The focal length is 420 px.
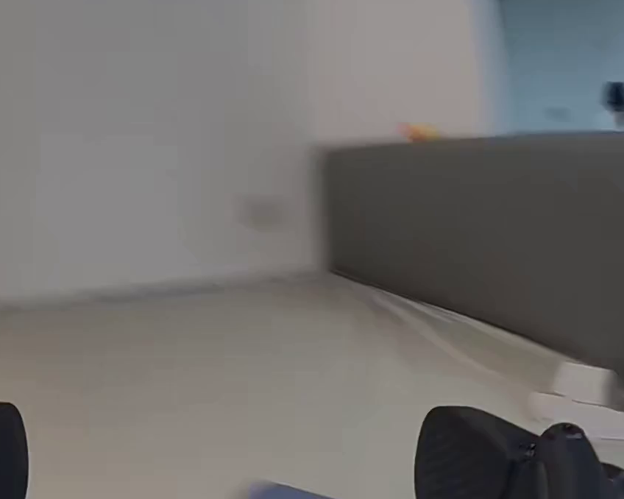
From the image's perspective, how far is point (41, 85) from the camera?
1.147 m

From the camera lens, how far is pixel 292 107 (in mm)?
1648

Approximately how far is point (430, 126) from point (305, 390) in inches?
35.55

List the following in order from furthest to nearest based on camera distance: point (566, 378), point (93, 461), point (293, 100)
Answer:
point (293, 100), point (566, 378), point (93, 461)

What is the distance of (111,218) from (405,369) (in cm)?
107.8

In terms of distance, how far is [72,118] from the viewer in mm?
1226

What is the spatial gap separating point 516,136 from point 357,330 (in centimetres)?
68.6

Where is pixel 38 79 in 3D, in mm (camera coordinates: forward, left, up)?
(1138, 922, 589)

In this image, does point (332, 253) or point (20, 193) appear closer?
point (20, 193)

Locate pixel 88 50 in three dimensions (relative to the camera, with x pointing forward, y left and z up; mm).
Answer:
(1209, 765, 707)

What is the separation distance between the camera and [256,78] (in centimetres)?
155.2

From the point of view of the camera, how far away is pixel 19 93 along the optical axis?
111.2cm

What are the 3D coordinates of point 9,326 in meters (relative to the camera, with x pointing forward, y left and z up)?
(1.151, 1.012, -0.287)

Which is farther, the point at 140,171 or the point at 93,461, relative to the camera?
the point at 140,171

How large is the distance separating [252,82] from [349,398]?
1232mm

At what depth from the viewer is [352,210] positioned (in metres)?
1.653

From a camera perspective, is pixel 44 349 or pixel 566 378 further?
pixel 44 349

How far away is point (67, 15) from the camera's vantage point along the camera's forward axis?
114.3 centimetres

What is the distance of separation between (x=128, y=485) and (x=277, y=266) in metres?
1.200

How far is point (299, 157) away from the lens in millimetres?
1690

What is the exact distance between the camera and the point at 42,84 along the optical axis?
1.148 metres

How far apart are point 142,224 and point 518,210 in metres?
1.209

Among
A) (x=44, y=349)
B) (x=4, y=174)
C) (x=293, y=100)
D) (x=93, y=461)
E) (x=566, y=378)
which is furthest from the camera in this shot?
(x=293, y=100)
